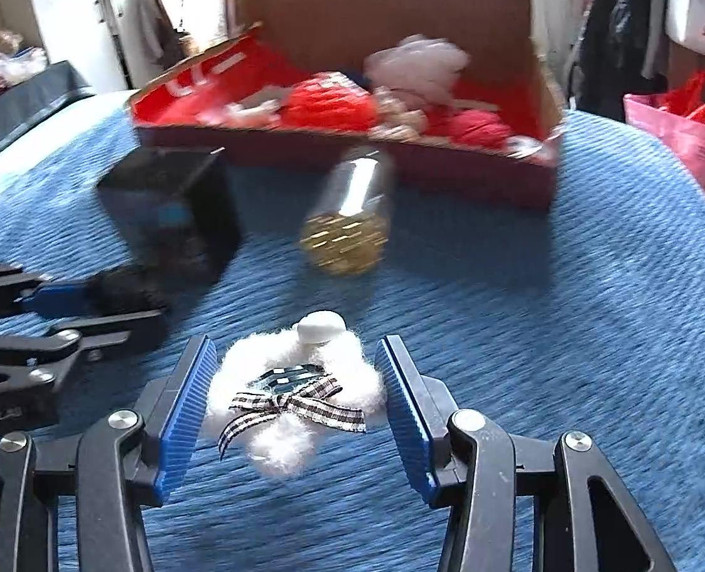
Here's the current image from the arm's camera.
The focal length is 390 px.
the blue blanket seen at x=579, y=315 z distance from camera: 18 centimetres.
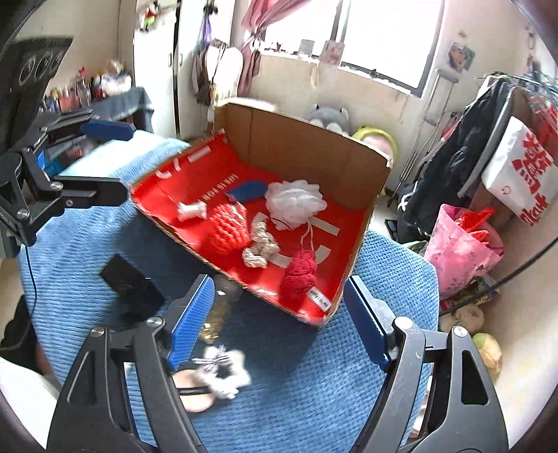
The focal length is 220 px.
the surface at x=272, y=353 z distance from camera: 22 centimetres.
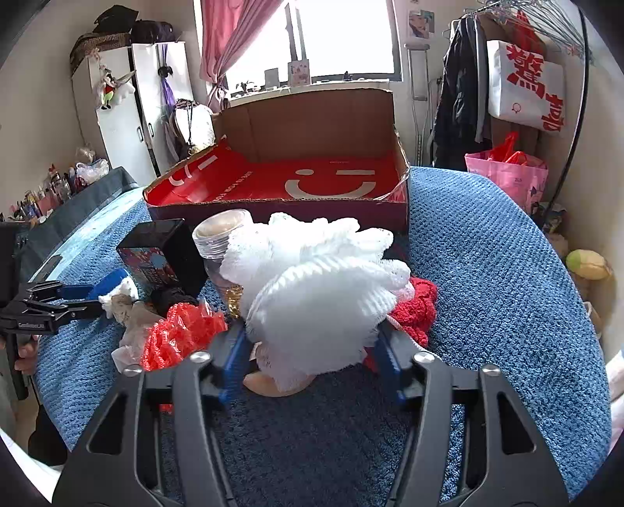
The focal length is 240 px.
the big cardboard box seen at x=296, y=129 z distance from camera: 43 centimetres.
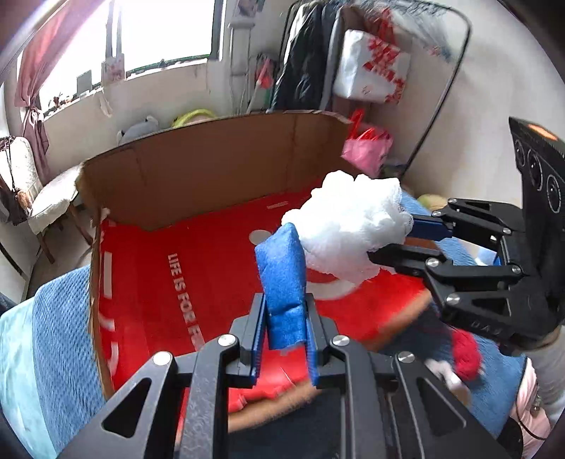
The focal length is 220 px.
the surface at x=343, y=168 z distance from camera: 32 centimetres.
